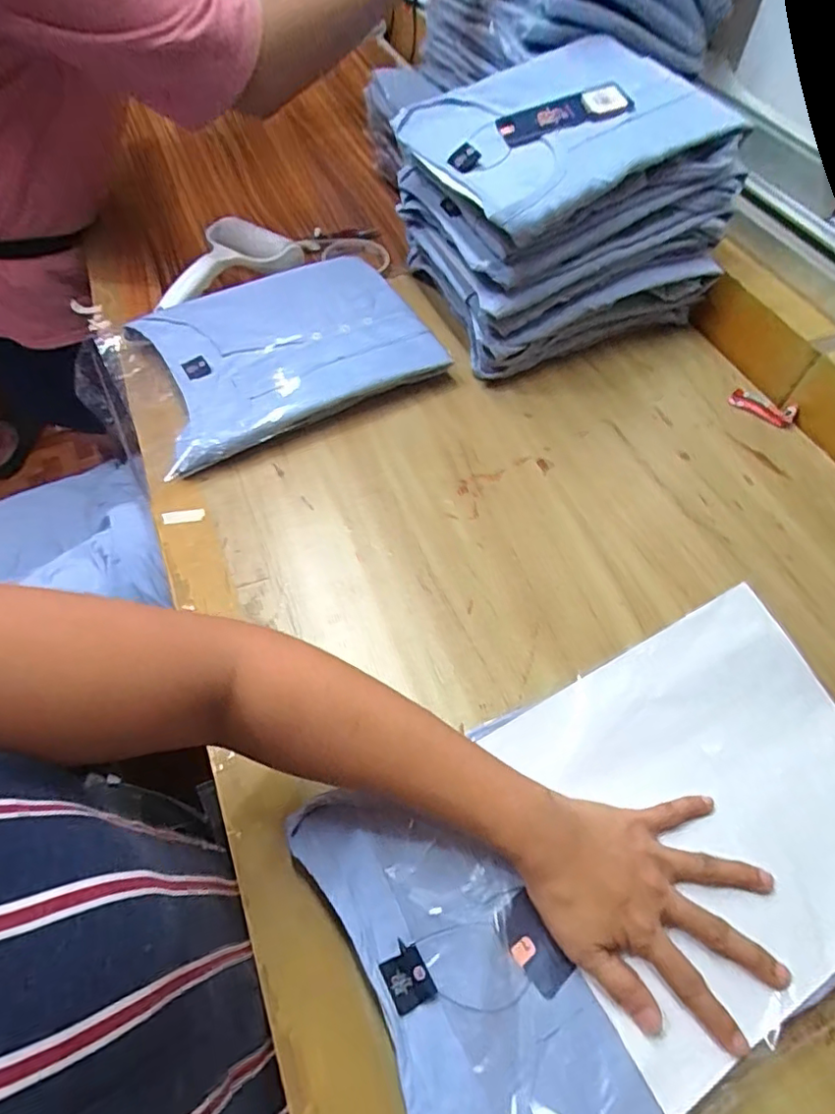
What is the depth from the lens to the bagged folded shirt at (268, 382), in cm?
58.6
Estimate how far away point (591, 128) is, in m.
0.516
